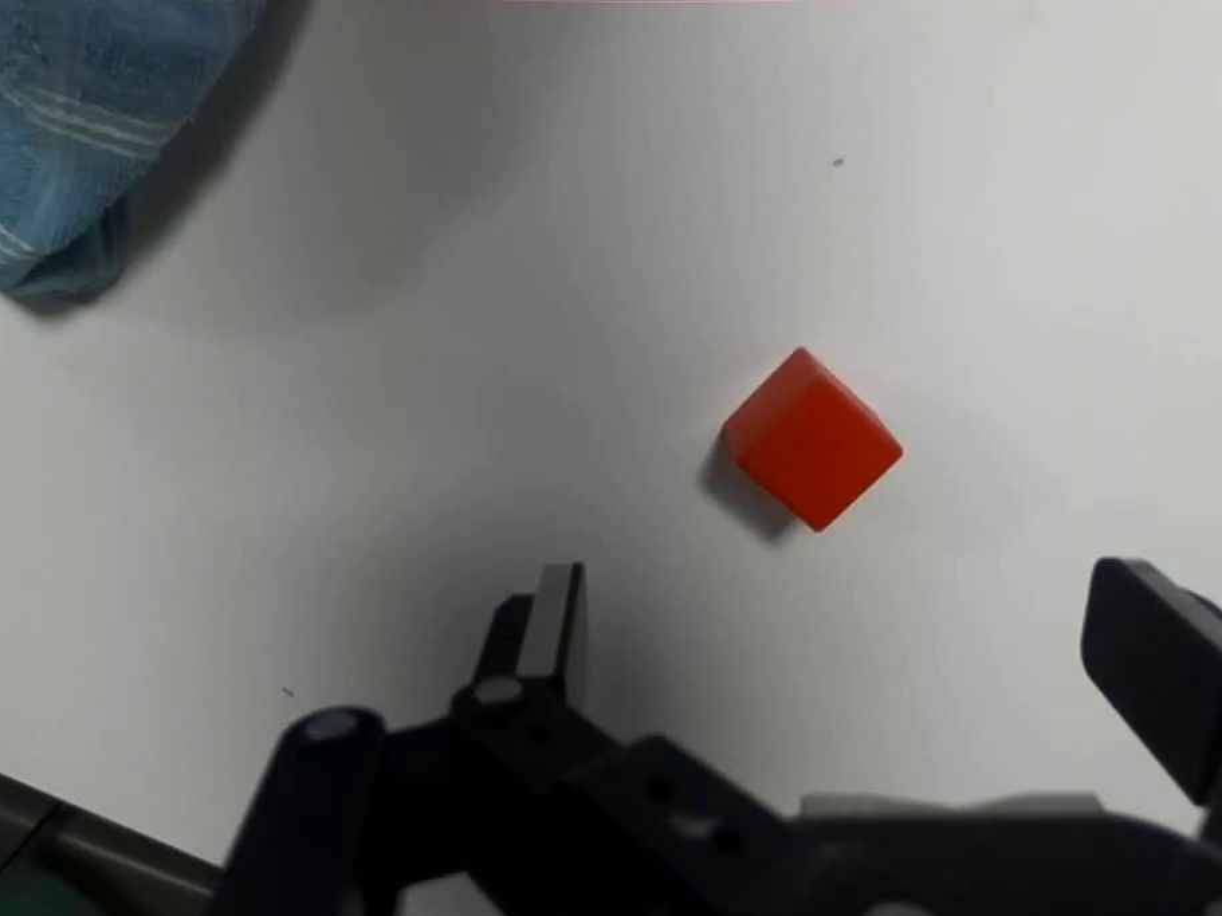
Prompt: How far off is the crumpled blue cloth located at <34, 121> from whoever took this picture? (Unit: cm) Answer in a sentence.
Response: Along the camera's viewing axis, the crumpled blue cloth located at <34, 121> is 31.3 centimeters out.

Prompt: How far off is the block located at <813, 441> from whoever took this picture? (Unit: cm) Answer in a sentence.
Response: Along the camera's viewing axis, the block located at <813, 441> is 36.6 centimeters out.

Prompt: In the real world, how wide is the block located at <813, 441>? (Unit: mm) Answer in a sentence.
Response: A grasp on the block located at <813, 441> requires a jaw opening of about 63 millimeters.

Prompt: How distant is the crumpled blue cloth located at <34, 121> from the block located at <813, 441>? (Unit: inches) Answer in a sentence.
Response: Measured point to point, the block located at <813, 441> and the crumpled blue cloth located at <34, 121> are 11.8 inches apart.

